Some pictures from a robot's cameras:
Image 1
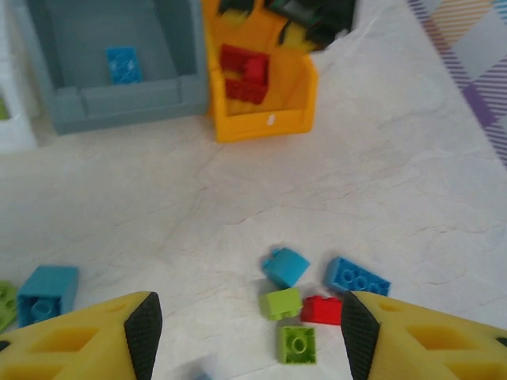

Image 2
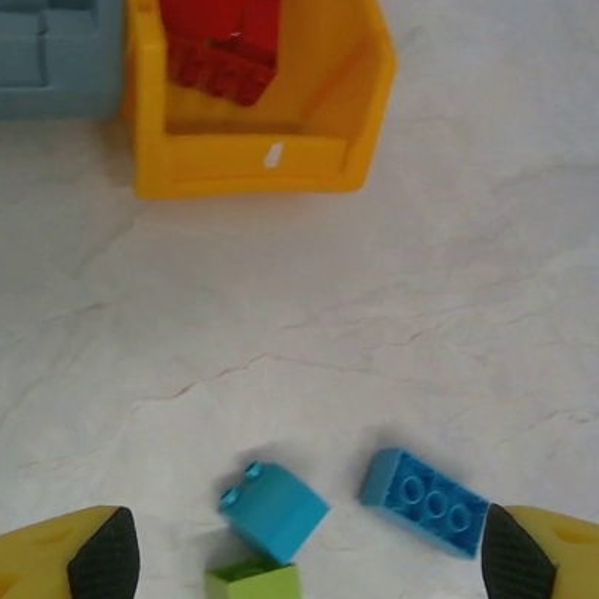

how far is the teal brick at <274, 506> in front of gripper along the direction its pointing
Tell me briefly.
The teal brick at <274, 506>: 12.1 cm.
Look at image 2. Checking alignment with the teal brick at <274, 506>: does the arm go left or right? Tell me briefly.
Should be left.
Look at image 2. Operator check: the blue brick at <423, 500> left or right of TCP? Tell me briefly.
I'm going with right.
